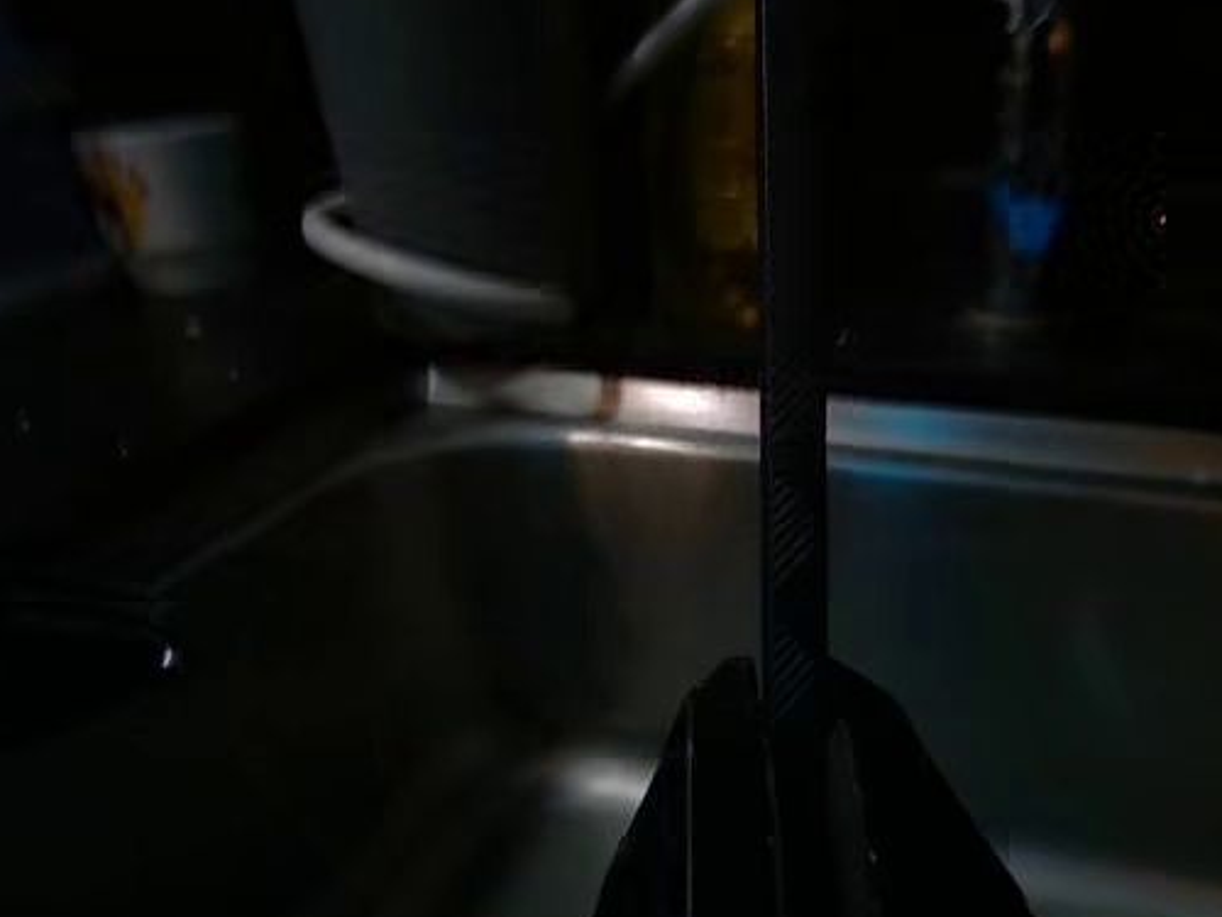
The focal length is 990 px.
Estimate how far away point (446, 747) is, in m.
0.454
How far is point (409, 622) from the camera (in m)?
0.419
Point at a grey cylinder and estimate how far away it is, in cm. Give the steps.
Pixel: (448, 74)
Opposite edges: (331, 133), (587, 133)
Size in pixels = 587 − 331 = 256 px
True size ≈ 10.6 cm
Depth = focal length × true size ÷ size in pixels = 990 × 10.6 ÷ 256 = 41.0 cm
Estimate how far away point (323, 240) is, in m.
0.398
